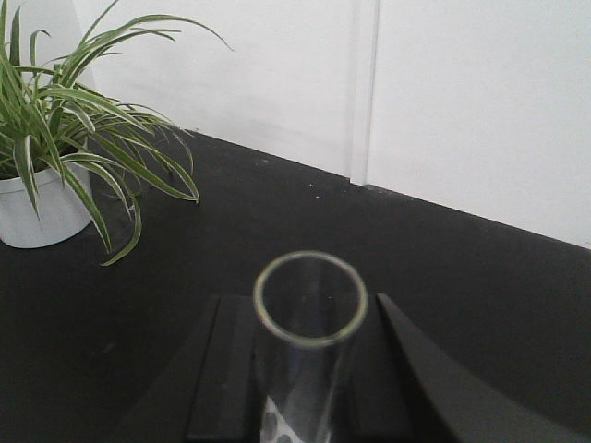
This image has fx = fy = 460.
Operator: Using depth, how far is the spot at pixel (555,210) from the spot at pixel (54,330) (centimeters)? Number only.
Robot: 69.8
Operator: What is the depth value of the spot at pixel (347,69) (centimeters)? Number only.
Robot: 74.7
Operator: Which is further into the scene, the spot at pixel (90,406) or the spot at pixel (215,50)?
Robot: spot at pixel (215,50)
